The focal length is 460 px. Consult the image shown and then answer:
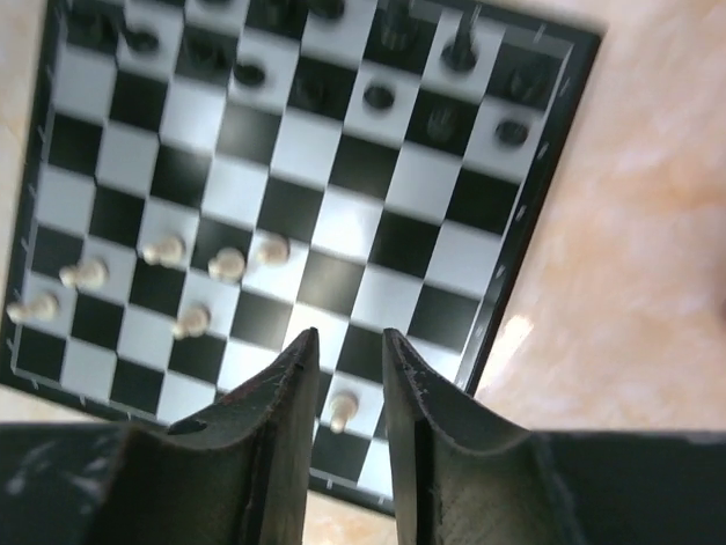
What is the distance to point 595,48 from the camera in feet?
0.71

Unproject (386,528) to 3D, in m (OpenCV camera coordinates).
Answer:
(0.015, 0.160, 0.280)

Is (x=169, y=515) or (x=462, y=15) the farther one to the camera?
(x=462, y=15)

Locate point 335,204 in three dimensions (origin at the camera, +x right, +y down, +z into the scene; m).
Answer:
(-0.015, -0.036, 0.239)

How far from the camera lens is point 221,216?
0.807 ft

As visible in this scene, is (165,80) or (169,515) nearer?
(169,515)

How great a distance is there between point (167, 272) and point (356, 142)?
127mm

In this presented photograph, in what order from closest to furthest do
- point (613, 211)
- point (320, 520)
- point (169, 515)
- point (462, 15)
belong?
point (169, 515), point (462, 15), point (613, 211), point (320, 520)

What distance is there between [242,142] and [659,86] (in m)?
0.22

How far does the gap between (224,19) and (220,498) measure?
0.24m

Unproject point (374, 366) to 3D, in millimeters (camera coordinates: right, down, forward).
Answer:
(6, 52, 251)

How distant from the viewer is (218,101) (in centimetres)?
23.7

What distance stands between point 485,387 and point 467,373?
0.03m

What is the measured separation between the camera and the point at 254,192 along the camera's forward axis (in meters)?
0.24

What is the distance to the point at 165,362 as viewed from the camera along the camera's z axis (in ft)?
0.86

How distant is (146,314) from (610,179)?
0.27 m

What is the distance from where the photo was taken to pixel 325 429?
10.24 inches

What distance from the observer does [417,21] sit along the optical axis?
0.726ft

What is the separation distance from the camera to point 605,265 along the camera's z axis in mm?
246

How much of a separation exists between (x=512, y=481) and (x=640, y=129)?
0.838 feet

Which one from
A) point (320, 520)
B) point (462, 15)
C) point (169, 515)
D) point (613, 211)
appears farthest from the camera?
point (320, 520)

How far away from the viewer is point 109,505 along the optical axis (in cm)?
3.0
